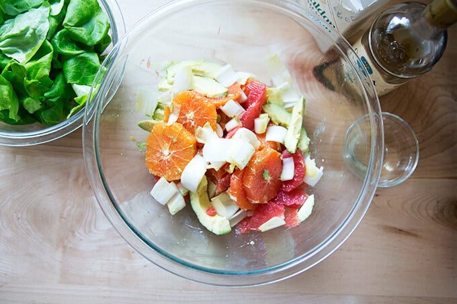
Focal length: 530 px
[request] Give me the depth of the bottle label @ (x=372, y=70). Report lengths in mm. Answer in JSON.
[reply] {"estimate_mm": 634}
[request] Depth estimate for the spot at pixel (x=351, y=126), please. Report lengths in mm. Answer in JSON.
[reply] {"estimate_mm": 665}
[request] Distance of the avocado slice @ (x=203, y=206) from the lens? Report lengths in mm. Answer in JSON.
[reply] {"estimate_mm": 628}
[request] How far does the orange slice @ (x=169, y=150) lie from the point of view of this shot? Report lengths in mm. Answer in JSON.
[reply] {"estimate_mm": 616}
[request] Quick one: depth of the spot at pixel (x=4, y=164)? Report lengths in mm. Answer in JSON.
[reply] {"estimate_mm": 688}
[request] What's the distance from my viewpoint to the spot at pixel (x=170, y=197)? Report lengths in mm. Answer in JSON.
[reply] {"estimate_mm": 630}
